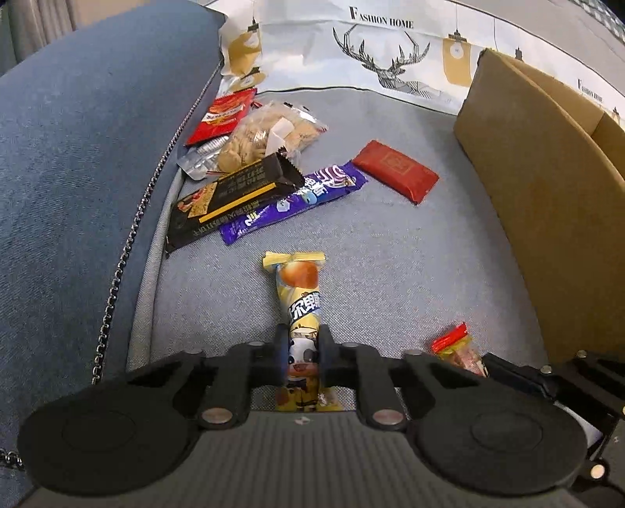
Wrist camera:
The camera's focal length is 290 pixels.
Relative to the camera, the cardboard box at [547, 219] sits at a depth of 6.6in.
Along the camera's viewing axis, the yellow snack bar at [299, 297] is 5.9in out.
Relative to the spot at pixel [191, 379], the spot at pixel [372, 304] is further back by 4.1in.
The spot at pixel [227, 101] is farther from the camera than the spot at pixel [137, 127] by 6.6in.
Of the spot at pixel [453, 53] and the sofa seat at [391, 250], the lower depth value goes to the sofa seat at [391, 250].
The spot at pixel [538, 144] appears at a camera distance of 6.5in.
